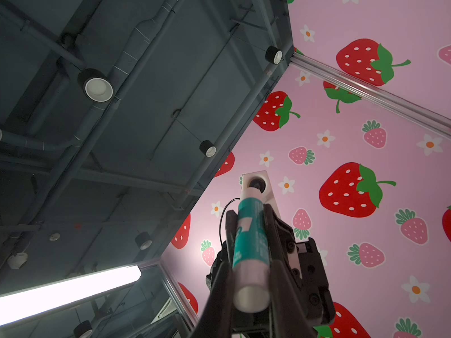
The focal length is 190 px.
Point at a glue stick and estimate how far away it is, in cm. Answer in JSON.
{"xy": [251, 255], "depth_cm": 8.7}
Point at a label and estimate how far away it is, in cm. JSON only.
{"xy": [251, 238], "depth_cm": 9.6}
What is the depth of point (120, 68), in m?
1.425
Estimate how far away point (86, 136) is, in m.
1.523
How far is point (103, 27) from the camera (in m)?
1.816
